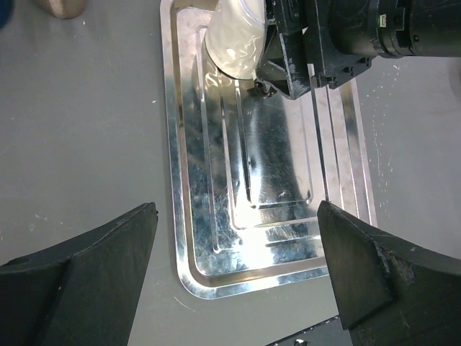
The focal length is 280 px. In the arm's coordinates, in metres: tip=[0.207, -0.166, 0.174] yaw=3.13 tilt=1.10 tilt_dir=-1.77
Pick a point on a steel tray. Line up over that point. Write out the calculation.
Steel tray: pixel (255, 161)
Going straight down, the gripper lands at: (186, 219)
Error right in the image ≈ 0.078 m
Error up in the image ≈ 0.067 m
Image right, in the arm's axes = (cos(yaw), sin(yaw)) = (cos(3.13), sin(3.13)) = (-1.000, 0.012)
Image up, in the arm's axes = (-sin(yaw), cos(yaw)) = (-0.012, -1.000)
Move = error right × image right + error up × image up = 0.078 × (-1.000, 0.012) + 0.067 × (-0.012, -1.000) = (-0.079, -0.066) m
Target = tip + move = (0.207, -0.166) + (-0.079, -0.066) = (0.128, -0.232) m
Distance to move = √((-0.079)² + (-0.066)²) = 0.103 m
Lined up before the move (within 0.02 m)? 0.103 ≥ 0.02, so no
